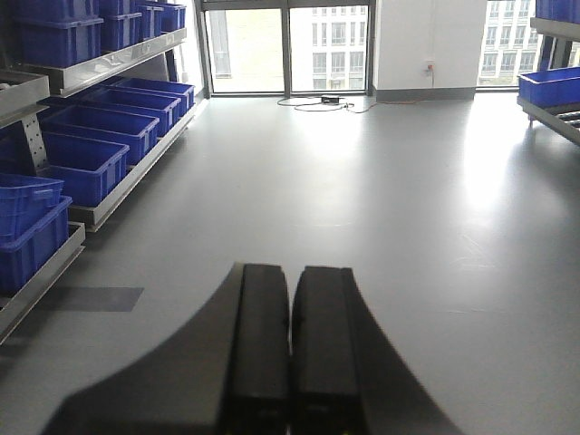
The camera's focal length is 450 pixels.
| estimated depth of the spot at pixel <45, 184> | 1.5 metres. |
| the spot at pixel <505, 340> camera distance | 1.4 metres. |
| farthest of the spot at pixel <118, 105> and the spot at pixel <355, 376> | The spot at pixel <118, 105>. |
